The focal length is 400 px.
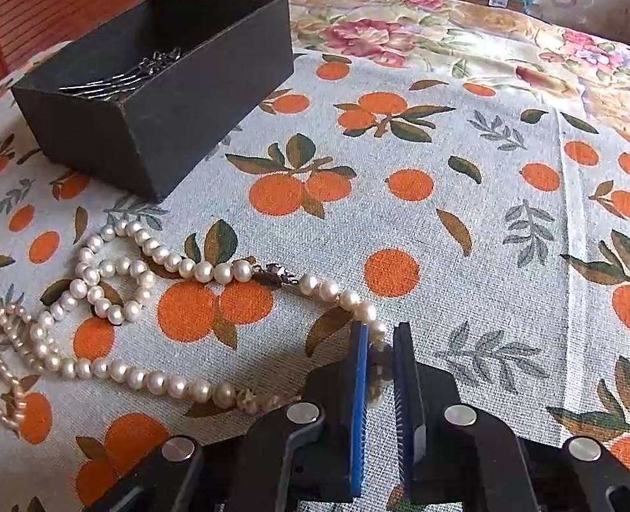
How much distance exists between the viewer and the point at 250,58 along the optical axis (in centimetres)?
19.3

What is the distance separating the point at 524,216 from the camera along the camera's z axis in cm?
15.7

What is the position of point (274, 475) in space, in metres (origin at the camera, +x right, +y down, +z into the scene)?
(-0.009, 0.039, 0.064)

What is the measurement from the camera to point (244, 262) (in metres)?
0.152

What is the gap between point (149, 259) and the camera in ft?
0.527

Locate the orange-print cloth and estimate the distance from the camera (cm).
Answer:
(513,203), 16.2 cm

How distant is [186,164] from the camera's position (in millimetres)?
184

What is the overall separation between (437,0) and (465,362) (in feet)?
4.260

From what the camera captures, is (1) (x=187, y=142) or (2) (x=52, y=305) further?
(1) (x=187, y=142)

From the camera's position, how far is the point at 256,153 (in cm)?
19.5

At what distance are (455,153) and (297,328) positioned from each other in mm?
116

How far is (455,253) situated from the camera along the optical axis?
0.148 metres

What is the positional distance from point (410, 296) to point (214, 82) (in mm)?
134

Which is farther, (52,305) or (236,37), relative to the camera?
(236,37)

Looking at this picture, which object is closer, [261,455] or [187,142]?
[261,455]

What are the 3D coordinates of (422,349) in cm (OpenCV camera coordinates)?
(3.5, 3.1, 12.7)

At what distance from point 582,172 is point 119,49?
0.308 metres

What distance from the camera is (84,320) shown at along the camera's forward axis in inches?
5.71
